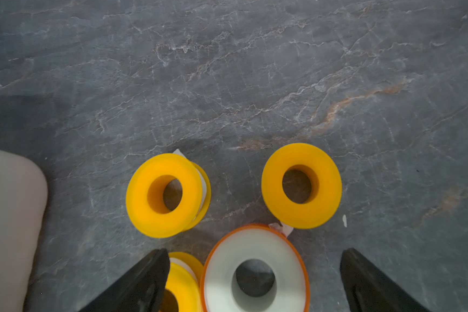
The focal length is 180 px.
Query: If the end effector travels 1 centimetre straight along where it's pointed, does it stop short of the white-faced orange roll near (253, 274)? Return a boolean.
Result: true
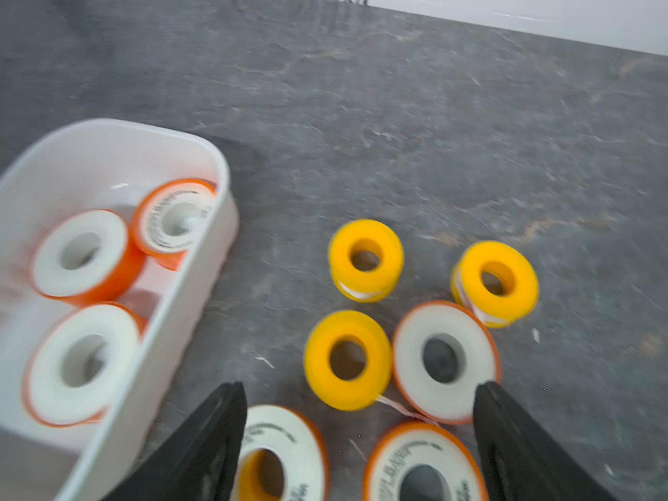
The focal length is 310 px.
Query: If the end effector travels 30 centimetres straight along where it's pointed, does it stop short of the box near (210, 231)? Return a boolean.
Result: false
